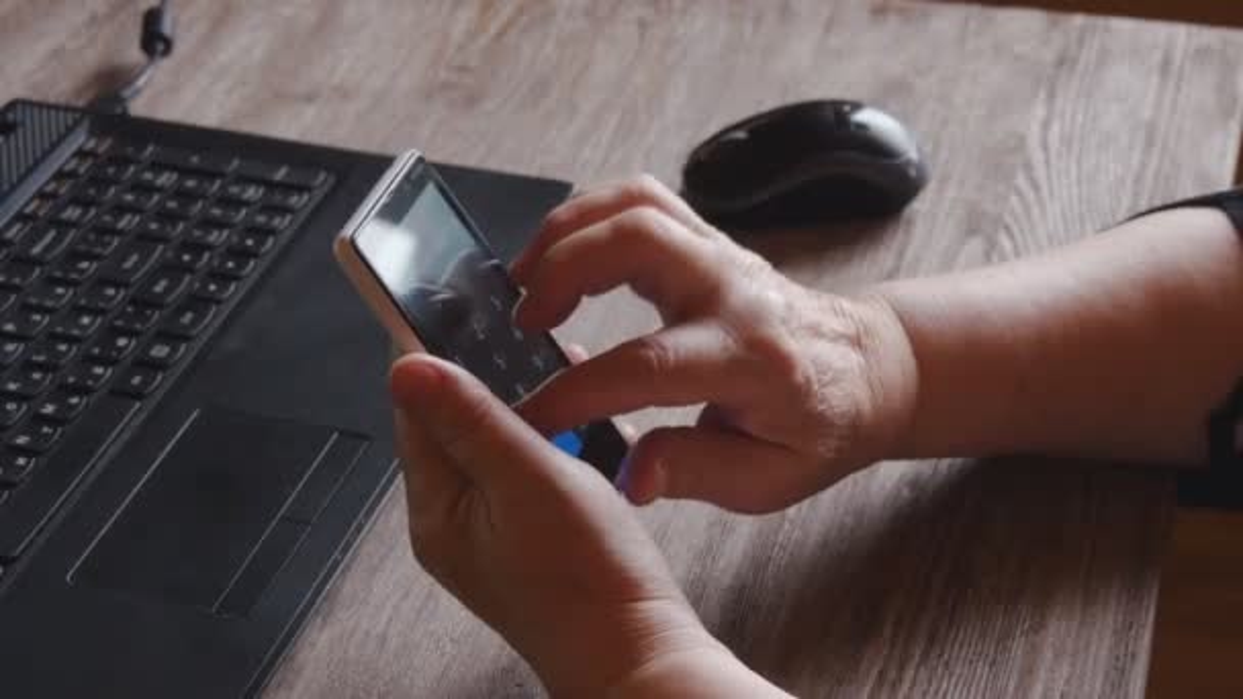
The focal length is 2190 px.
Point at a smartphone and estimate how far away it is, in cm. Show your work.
Pixel: (452, 295)
Opposite edges: (366, 197), (612, 475)
Apparent size = sqrt((612 - 366)^2 + (475 - 197)^2) = 371 px
Real size ≈ 12.8 cm
Distance from the camera = focal length * real size / apparent size = 2190 * 12.8 / 371 = 75.6 cm
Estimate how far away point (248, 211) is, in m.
0.913
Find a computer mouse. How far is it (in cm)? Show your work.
Pixel: (804, 166)
Opposite edges: (683, 180), (918, 154)
Apparent size = sqrt((918 - 683)^2 + (180 - 154)^2) = 236 px
Real size ≈ 9.7 cm
Distance from the camera = focal length * real size / apparent size = 2190 * 9.7 / 236 = 90.0 cm
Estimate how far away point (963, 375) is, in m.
0.819
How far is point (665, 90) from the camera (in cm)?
99.3
